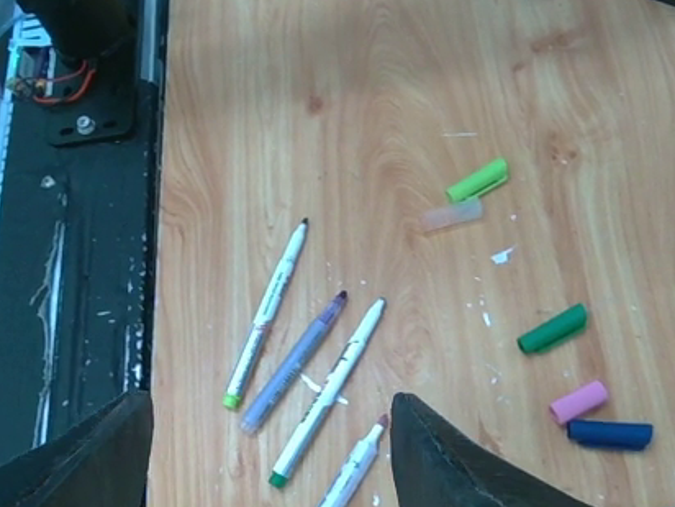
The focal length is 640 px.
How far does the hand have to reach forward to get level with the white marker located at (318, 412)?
About 12.1cm.
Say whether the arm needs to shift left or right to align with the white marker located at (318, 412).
Right.
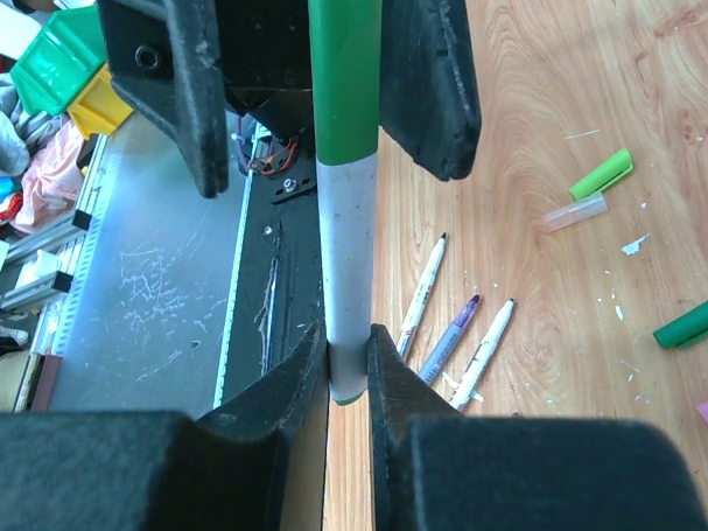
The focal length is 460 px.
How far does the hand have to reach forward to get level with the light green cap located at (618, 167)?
About 15.7cm.
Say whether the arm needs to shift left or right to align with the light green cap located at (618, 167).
Right.
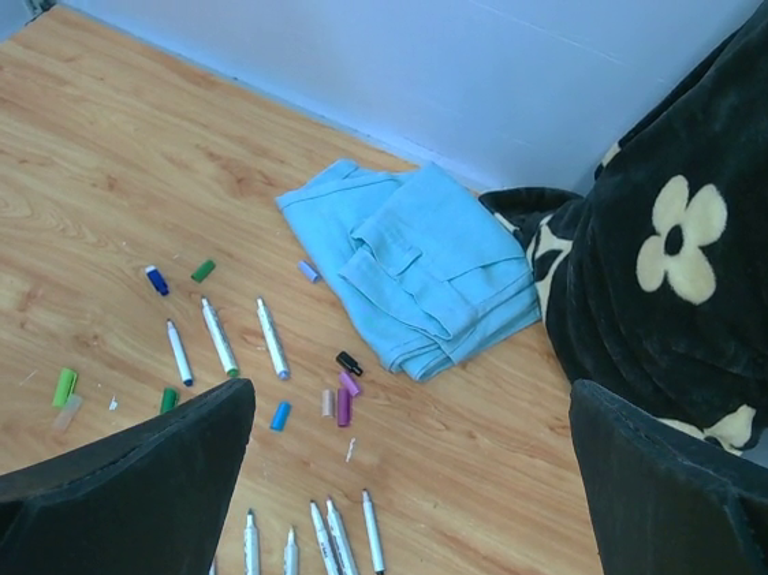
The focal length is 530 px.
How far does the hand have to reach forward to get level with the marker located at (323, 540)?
About 9.4cm.
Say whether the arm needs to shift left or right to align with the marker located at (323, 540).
Left.
